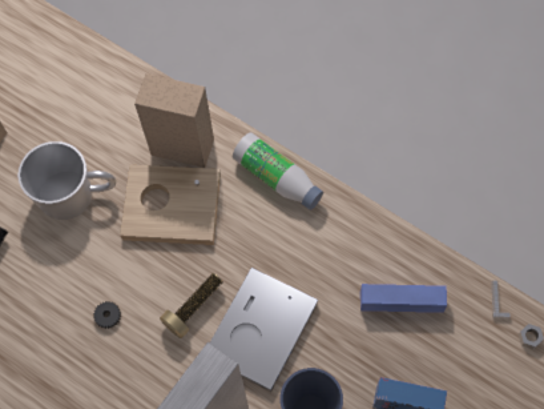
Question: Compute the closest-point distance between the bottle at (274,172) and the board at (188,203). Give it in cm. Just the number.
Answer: 2

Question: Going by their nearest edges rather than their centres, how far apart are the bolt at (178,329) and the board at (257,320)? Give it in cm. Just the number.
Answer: 2

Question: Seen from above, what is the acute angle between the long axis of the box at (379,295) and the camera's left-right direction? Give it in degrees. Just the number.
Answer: 2

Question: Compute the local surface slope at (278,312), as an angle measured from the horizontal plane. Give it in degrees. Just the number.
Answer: 0

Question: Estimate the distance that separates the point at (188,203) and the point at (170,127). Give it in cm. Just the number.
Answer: 11

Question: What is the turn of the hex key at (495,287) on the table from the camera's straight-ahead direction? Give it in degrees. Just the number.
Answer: 5

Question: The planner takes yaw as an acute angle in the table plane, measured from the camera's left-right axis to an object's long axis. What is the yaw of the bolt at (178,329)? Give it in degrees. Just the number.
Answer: 49

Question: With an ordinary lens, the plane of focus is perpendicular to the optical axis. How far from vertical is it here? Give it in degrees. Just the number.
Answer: 66

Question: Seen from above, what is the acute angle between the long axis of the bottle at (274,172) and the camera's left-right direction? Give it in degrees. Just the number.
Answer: 40

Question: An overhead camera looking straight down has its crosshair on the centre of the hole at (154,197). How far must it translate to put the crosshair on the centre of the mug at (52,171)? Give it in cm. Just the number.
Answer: 12

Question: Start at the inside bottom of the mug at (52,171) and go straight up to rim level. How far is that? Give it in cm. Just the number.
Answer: 7

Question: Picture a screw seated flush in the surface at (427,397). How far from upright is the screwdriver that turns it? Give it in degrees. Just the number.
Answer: 0

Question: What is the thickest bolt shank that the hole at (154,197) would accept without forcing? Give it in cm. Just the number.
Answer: 4

